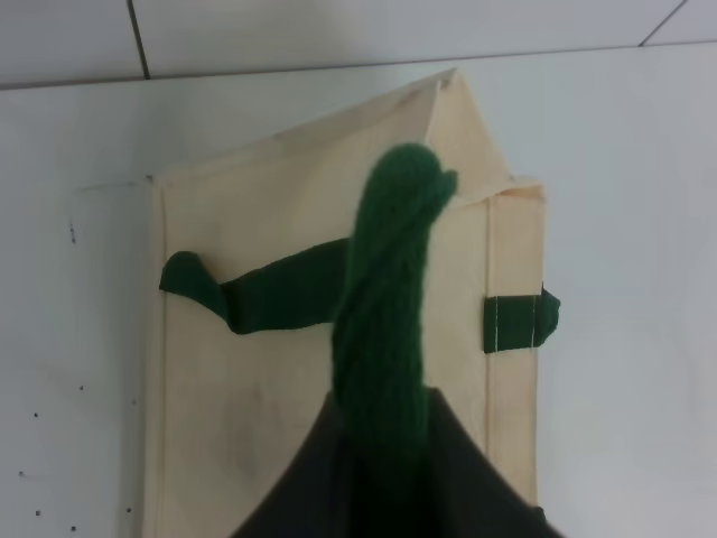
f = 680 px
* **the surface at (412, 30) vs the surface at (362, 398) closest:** the surface at (362, 398)
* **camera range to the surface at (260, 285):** 37 centimetres
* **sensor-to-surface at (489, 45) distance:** 49 centimetres
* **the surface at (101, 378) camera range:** 42 centimetres
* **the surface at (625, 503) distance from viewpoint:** 46 centimetres
